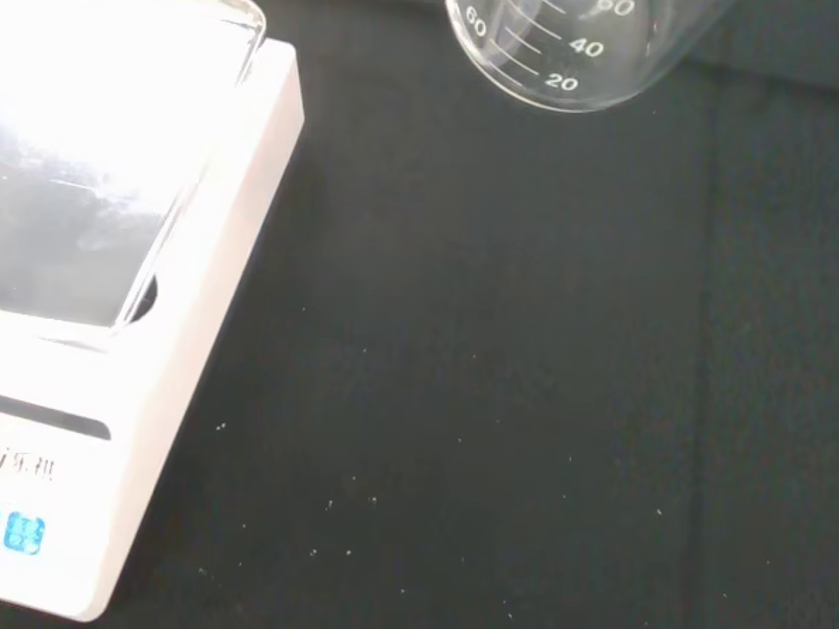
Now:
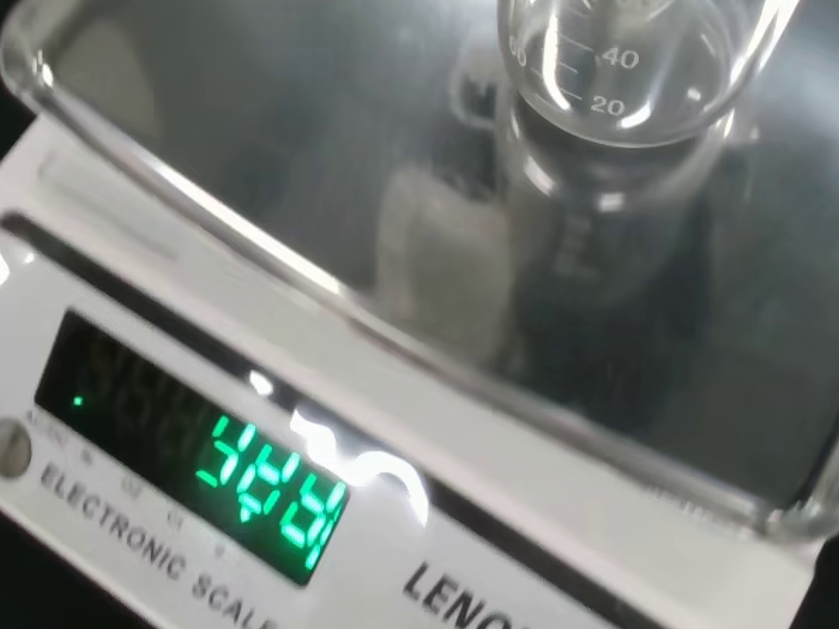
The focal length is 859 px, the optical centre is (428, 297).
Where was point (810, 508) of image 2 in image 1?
[116, 325]
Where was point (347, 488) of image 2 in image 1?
out of view
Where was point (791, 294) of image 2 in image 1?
[106, 232]
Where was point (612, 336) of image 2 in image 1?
[11, 272]
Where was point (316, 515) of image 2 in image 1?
out of view
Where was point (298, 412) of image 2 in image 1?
out of view
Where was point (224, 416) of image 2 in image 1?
out of view
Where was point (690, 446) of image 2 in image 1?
[55, 313]
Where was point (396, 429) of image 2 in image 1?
out of view
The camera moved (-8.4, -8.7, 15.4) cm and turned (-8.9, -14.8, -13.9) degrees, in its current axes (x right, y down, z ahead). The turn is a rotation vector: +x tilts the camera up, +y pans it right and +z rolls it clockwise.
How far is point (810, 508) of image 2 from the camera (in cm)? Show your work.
Same point in image 1: (116, 325)
Lens distortion: small
With the camera's turn undone = (116, 325) rotated by (8.9, 14.8, 13.9) degrees = (365, 147)
Parallax in x = 365 - 810 = -445 px
Pixels from centre = 365 - 428 = -63 px
Depth = (focal length * move right - pixels from centre * move ahead) / parallax = (859 * (-8.4) - (-63) * 15.4) / (-445) = (-7215.6 - (-970.2)) / (-445) = -6245.4 / (-445) = 14.0 cm
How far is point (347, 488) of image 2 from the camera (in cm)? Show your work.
Same point in image 1: out of view, so can't triangulate
Estimated depth ≈ 17.6 cm
